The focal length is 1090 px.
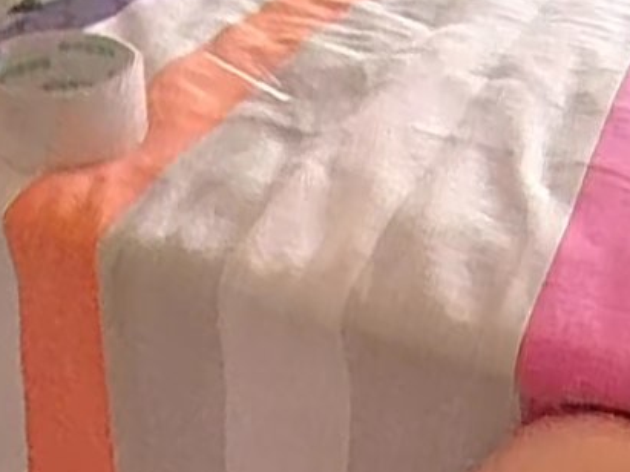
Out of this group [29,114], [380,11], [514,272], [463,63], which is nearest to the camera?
[514,272]

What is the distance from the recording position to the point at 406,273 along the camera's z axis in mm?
470

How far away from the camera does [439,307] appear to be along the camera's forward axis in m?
0.457

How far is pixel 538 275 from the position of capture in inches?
18.59

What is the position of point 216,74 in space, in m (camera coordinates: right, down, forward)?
(-0.057, -0.095, 0.636)

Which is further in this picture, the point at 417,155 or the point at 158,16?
the point at 158,16

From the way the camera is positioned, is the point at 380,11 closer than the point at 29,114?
No

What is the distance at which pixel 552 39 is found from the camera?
71.1 cm

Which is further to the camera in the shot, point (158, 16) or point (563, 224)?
point (158, 16)

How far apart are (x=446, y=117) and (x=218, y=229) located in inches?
6.09

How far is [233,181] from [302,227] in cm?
6.0

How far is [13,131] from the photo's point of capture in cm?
55.7

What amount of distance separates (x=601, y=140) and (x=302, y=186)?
15.8 centimetres

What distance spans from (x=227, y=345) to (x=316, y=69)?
219mm

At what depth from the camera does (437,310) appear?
17.93 inches

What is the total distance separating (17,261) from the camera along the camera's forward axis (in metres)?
0.540

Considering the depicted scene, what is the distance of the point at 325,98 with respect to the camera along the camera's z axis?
616 mm

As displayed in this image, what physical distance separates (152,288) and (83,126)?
0.330 ft

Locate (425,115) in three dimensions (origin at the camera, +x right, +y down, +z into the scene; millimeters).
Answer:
(60, -66, 592)

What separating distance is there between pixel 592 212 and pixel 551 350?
0.097m

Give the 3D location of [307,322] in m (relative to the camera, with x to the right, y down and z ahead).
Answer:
(-0.003, 0.039, 0.484)

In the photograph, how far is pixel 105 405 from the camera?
0.558 meters

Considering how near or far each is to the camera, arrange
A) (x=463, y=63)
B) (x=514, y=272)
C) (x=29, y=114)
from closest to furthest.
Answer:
(x=514, y=272), (x=29, y=114), (x=463, y=63)
